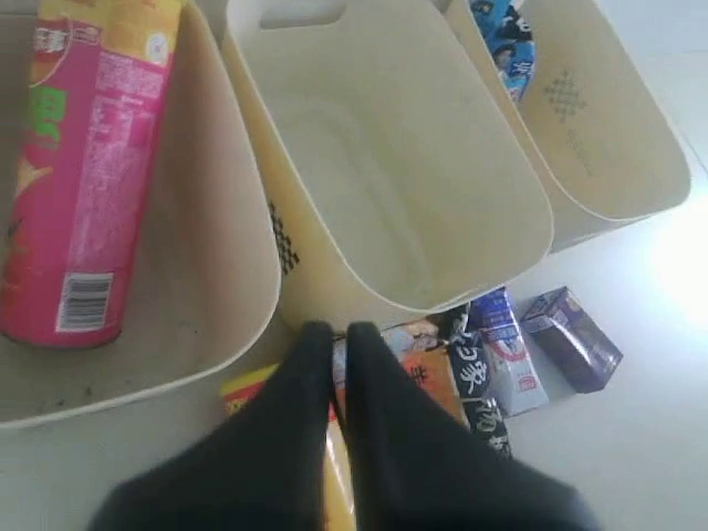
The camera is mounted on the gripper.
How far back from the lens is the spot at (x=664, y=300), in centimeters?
60.5 cm.
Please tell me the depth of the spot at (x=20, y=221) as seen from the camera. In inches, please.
I'd say 10.8 in.
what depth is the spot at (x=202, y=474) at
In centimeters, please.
About 6.1 cm from the camera.
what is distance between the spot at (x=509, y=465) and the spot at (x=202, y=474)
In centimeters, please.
Around 3.6 cm, point to point.
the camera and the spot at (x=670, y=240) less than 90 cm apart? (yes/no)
Yes
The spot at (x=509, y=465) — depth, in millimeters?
Roughly 66 mm from the viewpoint.
